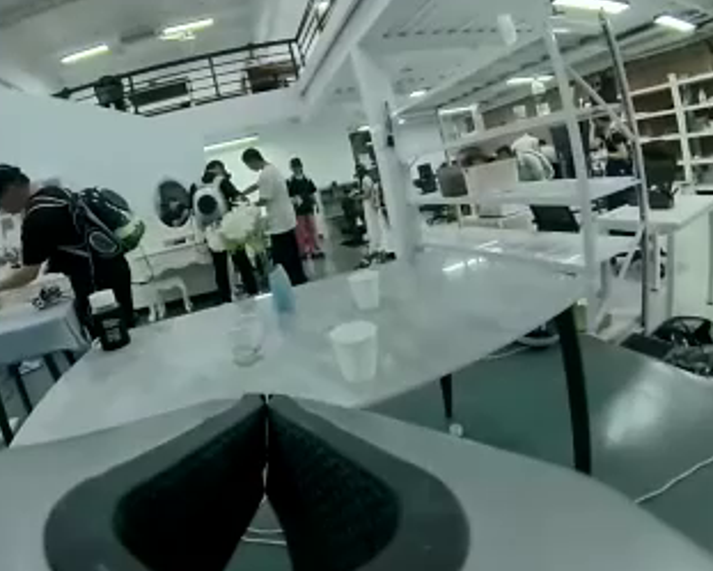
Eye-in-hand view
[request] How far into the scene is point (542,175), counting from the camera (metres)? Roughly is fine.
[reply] approximately 3.52 metres
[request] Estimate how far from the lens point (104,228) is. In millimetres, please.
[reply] approximately 1404 millimetres
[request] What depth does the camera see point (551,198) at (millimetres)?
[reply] approximately 1886 millimetres
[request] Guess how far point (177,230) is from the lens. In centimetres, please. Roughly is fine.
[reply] approximately 350 centimetres
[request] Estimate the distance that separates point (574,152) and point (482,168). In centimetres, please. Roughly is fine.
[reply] approximately 79 centimetres
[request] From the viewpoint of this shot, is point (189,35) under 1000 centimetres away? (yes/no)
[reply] yes
